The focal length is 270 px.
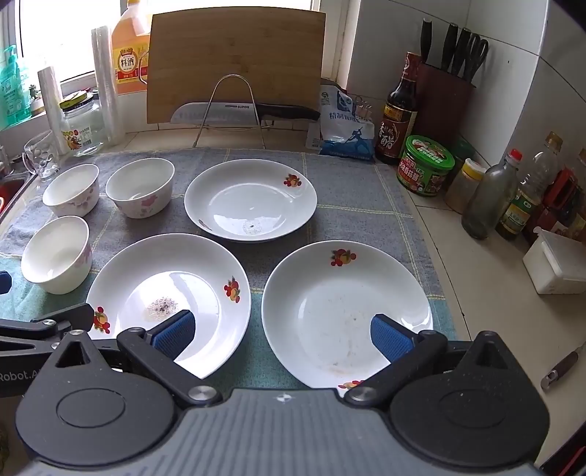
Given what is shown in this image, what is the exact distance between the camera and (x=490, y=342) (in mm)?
68

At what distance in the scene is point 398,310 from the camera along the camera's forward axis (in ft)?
0.931

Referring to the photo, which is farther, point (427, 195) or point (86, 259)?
point (427, 195)

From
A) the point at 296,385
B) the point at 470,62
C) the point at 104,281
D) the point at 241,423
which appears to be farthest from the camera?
the point at 470,62

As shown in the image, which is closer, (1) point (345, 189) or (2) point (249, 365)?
(2) point (249, 365)

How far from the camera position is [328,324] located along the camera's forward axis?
27.2 centimetres

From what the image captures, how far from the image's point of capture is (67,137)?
0.435 meters

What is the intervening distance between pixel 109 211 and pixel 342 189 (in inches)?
15.13

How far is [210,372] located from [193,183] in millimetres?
268

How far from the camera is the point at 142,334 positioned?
8.9cm

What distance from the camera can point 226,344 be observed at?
9.27 inches

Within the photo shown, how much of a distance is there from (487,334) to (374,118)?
544 mm

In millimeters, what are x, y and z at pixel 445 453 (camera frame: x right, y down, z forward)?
(29, 36, 32)

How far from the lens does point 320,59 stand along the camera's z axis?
44.0 centimetres

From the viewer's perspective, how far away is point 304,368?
0.228 meters

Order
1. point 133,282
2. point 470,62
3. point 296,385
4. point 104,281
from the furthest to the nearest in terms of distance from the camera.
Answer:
point 470,62 → point 133,282 → point 104,281 → point 296,385

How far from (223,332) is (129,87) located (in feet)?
1.962

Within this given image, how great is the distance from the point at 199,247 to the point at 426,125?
0.485m

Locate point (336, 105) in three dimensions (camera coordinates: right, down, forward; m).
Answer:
(0.106, -0.295, 0.492)

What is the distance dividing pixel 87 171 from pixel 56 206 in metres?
0.099

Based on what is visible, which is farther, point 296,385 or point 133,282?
point 133,282

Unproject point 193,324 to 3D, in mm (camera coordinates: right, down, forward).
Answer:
(-44, 36, 126)

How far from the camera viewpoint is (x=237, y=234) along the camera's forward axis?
345 millimetres
